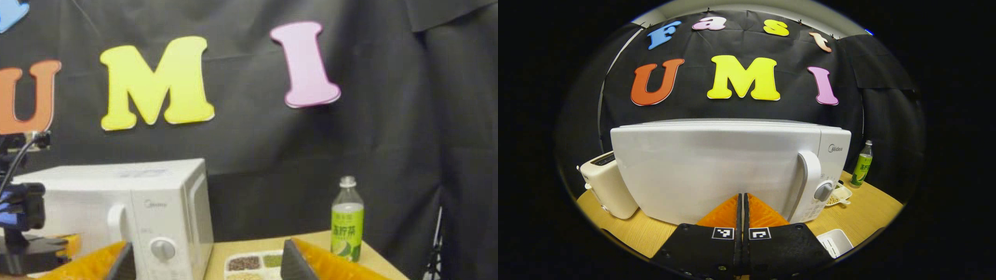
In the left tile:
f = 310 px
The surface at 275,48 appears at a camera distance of 863 mm.
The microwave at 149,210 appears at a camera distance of 435 mm.
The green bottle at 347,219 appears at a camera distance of 512 mm.
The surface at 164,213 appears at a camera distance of 436 mm.
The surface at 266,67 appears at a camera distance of 865 mm.
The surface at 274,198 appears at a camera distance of 864 mm.
